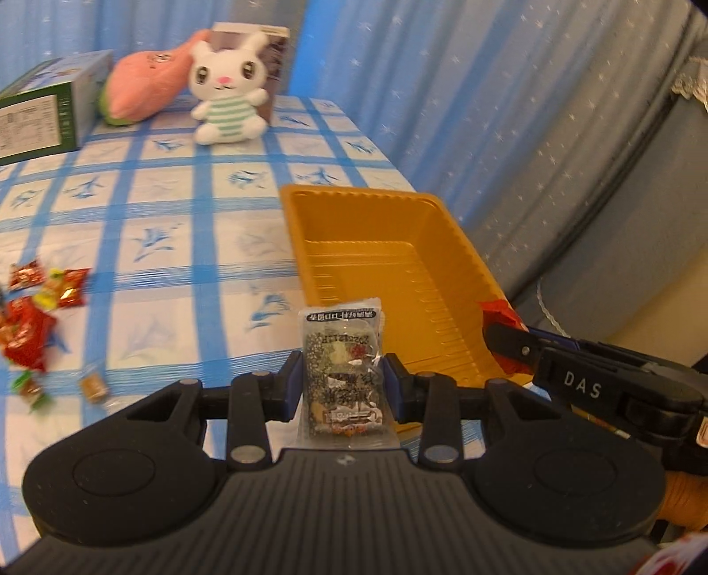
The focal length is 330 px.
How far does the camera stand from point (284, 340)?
0.309 m

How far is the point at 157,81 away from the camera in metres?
0.432

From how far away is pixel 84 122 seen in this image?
1.285ft

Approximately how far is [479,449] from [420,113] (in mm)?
793

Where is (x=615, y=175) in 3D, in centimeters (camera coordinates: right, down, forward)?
(97.8, -37.8, 85.3)

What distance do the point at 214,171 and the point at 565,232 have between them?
1231 mm

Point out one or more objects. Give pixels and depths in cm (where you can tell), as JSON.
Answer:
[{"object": "plush rabbit", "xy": [228, 93], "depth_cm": 43.1}, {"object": "green box", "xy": [42, 115]}, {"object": "pink plush", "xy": [148, 82], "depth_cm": 42.0}, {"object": "counter", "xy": [177, 230], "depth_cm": 35.4}, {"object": "clear speckled snack packet", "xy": [343, 367]}]

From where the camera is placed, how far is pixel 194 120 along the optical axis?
1.735 feet

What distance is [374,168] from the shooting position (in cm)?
56.1

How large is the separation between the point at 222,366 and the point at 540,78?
3.455 ft

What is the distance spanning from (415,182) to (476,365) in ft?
2.437

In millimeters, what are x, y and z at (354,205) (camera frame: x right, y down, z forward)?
(11, -90, 391)

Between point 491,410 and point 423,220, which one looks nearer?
point 491,410

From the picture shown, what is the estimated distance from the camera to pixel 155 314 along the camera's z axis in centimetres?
28.2

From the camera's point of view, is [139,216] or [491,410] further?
[139,216]

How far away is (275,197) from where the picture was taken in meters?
0.436

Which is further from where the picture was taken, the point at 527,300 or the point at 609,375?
the point at 527,300

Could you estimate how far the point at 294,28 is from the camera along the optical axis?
59.3 cm
